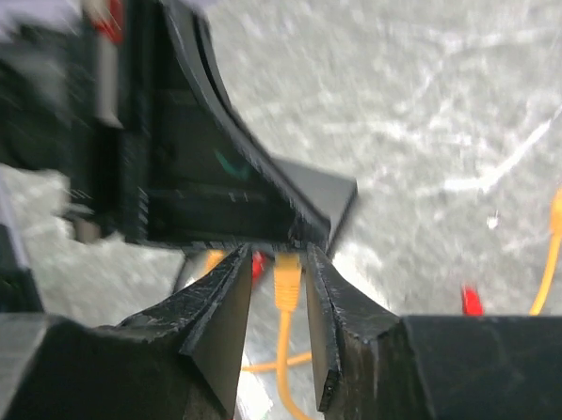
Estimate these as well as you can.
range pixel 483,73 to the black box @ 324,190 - 9.1 inches.
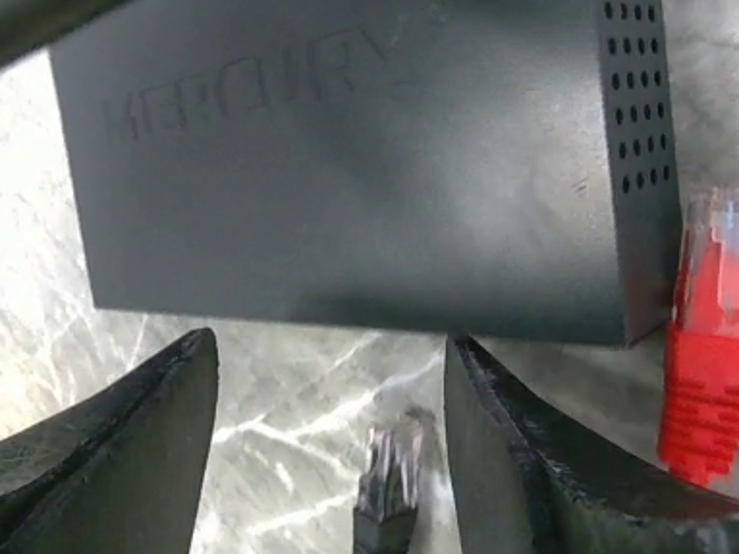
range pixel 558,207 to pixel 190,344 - 2.6 inches.
